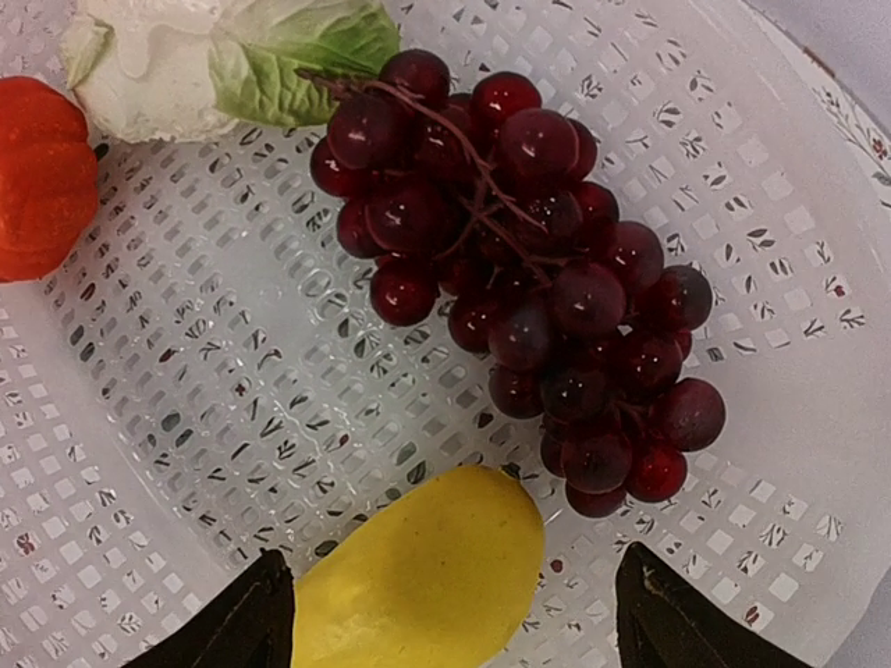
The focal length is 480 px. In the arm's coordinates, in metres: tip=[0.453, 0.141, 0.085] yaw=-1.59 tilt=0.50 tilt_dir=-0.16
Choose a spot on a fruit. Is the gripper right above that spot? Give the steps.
Fruit: pixel (460, 542)
Going straight down, the gripper lands at: (446, 535)
Error right in the picture ≈ 0.004 m
Error up in the picture ≈ -0.002 m
Picture right, in the arm's axes = (cos(yaw), sin(yaw)) = (cos(-1.59), sin(-1.59)) = (-0.019, -1.000)
Picture up, in the arm's axes = (-sin(yaw), cos(yaw)) = (1.000, -0.019)
Move = error right × picture right + error up × picture up = 0.004 × (-0.019, -1.000) + (-0.002) × (1.000, -0.019) = (-0.002, -0.004) m
New position = tip + move = (0.453, 0.141) + (-0.002, -0.004) = (0.451, 0.137) m
Length of the move = √((-0.002)² + (-0.004)²) = 0.004 m
Lined up (within 0.02 m)? 0.004 < 0.02, so yes
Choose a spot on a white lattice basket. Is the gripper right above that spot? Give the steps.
White lattice basket: pixel (212, 404)
Going straight down, the gripper lands at: (446, 535)
Error right in the picture ≈ -0.087 m
Error up in the picture ≈ 0.029 m
Picture right, in the arm's axes = (cos(yaw), sin(yaw)) = (cos(-1.59), sin(-1.59)) = (-0.019, -1.000)
Picture up, in the arm's axes = (-sin(yaw), cos(yaw)) = (1.000, -0.019)
Move = error right × picture right + error up × picture up = -0.087 × (-0.019, -1.000) + 0.029 × (1.000, -0.019) = (0.031, 0.086) m
New position = tip + move = (0.453, 0.141) + (0.031, 0.086) = (0.484, 0.227) m
Length of the move = √(0.031² + 0.086²) = 0.091 m
Lined up (within 0.02 m)? 0.091 ≥ 0.02, so no
